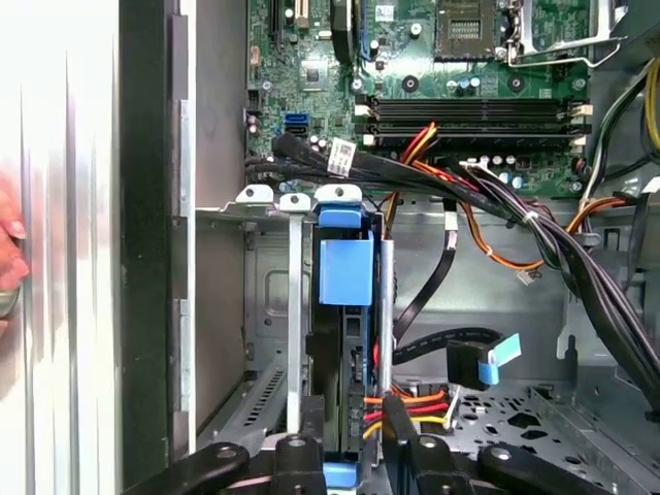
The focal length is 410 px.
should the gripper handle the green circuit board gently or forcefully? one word Gently
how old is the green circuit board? Can't tell from a photo.
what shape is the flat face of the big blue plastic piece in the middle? It's roughly square with straight edges.
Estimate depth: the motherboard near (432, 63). About 11.5 inches.
